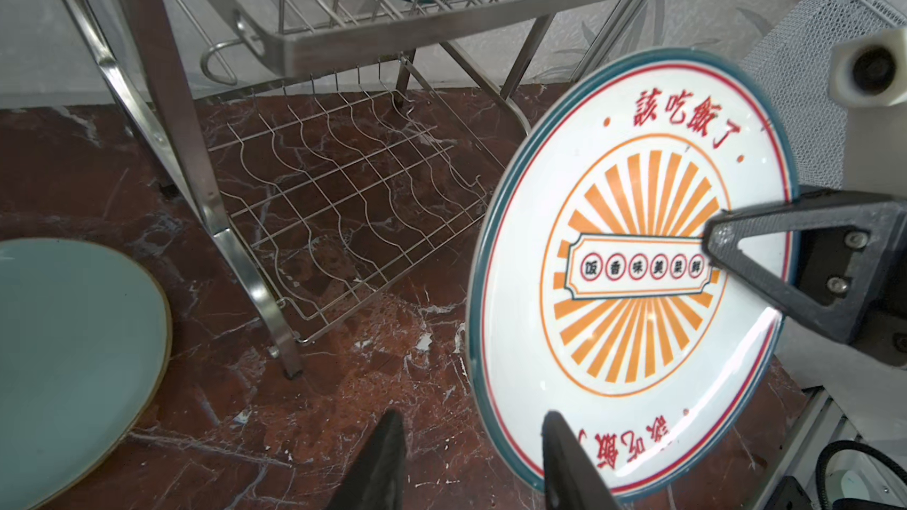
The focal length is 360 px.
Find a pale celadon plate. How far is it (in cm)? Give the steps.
Pixel: (52, 364)
Opposite edges: (70, 239), (70, 487)
Apparent size = 487 - 239 = 248 px
Actual size ≈ 18.3 cm
Distance = focal length · actual size / apparent size = 360 · 18.3 / 248 = 26.6 cm
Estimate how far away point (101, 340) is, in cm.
29.7
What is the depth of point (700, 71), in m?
0.141
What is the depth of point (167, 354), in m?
0.297
